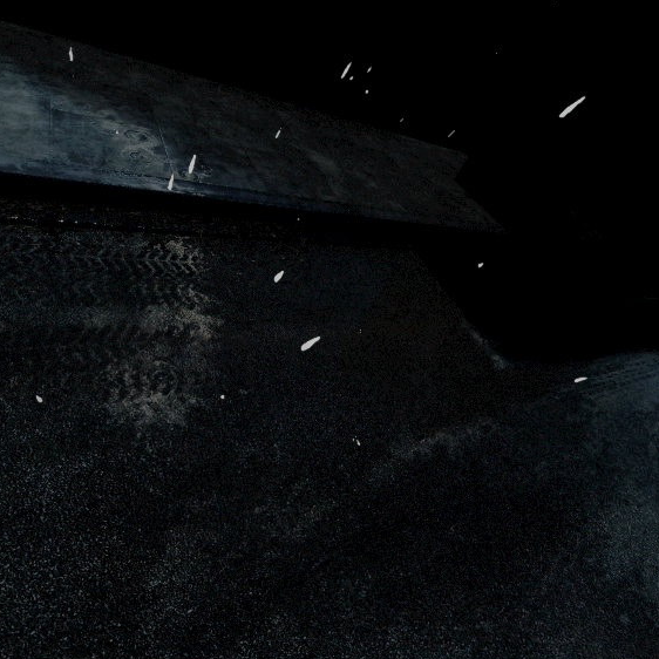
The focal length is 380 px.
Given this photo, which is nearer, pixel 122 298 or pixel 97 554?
pixel 97 554

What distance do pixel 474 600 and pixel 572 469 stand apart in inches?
85.1

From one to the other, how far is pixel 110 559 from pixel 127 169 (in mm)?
3933

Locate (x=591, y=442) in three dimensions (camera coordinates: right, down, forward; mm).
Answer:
(3153, 1357, 4710)

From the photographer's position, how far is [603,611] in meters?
3.24

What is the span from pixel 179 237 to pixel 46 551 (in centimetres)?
313

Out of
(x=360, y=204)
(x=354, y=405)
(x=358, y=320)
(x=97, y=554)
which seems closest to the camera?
(x=97, y=554)

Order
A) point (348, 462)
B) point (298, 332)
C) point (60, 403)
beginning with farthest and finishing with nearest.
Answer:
point (298, 332) → point (348, 462) → point (60, 403)

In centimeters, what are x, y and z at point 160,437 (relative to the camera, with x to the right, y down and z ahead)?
(-122, 78, 268)

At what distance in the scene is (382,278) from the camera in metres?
5.33

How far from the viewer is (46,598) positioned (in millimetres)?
1936

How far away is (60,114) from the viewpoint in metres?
4.40

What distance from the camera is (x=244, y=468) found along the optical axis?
279 centimetres

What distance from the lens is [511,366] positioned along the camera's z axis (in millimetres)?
5135

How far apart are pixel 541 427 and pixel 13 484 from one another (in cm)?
492

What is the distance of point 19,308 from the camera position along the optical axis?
2.87 meters

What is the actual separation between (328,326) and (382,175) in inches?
179

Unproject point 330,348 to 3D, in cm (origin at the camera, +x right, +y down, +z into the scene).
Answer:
(0, 20, 398)

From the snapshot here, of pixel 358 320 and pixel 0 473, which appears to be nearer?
pixel 0 473

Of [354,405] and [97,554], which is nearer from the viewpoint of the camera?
[97,554]

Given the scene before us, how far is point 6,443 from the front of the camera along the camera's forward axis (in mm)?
2282

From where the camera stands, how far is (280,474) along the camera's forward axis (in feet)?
9.43

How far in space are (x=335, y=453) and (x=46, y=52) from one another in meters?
7.08
